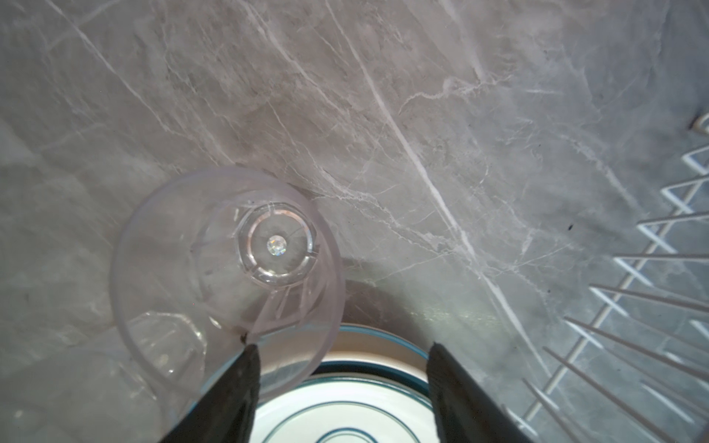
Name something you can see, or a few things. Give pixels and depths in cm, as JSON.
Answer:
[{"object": "standing cup", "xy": [226, 276], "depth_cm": 17.7}]

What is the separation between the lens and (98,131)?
6.64 inches

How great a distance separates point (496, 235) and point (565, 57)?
0.426ft

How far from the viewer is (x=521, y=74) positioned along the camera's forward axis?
179 mm

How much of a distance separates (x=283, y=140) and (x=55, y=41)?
0.159m

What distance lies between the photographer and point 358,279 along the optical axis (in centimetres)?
18.4

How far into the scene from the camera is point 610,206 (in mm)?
189

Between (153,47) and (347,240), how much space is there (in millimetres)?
179

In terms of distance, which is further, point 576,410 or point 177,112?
point 576,410

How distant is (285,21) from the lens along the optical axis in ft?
0.554

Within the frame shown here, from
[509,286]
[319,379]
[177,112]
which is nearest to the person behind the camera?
[319,379]

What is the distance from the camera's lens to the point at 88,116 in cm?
16.7

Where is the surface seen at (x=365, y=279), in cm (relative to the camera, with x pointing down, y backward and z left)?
(4.3, -18.4, -1.4)

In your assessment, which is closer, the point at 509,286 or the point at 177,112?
the point at 177,112

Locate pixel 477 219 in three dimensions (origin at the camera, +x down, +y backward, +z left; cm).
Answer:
(0.1, -18.5, -9.8)

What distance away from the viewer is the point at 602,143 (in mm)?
186

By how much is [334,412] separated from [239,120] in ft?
0.620

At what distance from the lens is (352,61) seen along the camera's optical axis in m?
0.173
